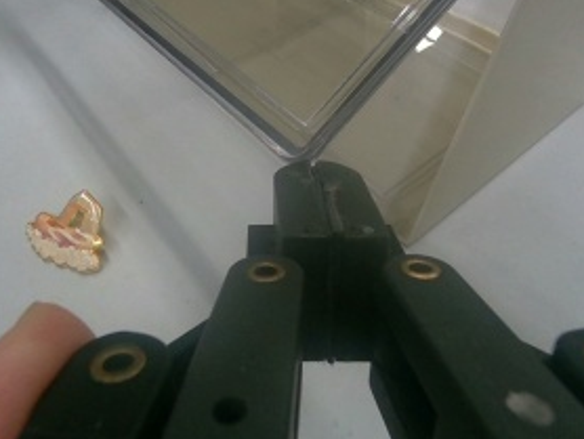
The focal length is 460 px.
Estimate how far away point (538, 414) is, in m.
0.048
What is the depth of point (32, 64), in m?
0.266
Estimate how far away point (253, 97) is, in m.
0.115
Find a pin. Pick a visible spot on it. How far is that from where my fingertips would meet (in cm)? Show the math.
Where the fingertips would meet: at (316, 238), depth ≈ 11.2 cm
Pin: at (68, 236), depth ≈ 18.0 cm
Forward = object depth - fingertip depth = 18.0 - 11.2 = 6.8 cm
Right of the fingertips ≈ -9.3 cm
Down from the fingertips ≈ 0.4 cm
Total distance = √(forward² + right² + down²) = √(6.8² + (-9.3)² + 0.4²) = 11.5 cm
